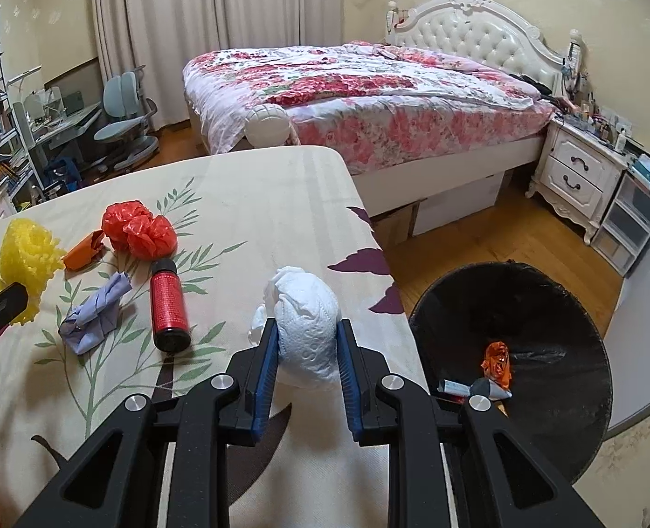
Question: Find the distance between the lilac crumpled paper at <94, 313> and the camera. Use cm.
Answer: around 15 cm

Question: I want to know how far the black trash bin at <542, 311> is from the camera. Use cm.
Answer: around 30 cm

Question: please estimate depth for the bed at <378, 92>
Use cm.
Answer: around 69 cm

Question: How far from the camera would you say the red bottle at <169, 304> is? Use cm.
Answer: around 16 cm

Question: closer to camera: the crumpled white paper ball at <304, 325> or the red plastic bag at <138, 232>?
Answer: the crumpled white paper ball

Question: Is the distance from the camera to the orange wrapper at <82, 250> greater than the distance to the spot at <251, 100>? (yes/no)
Answer: no

Question: I'd like the distance from the camera to the spot at <174, 300>. Use cm.
Answer: around 17 cm

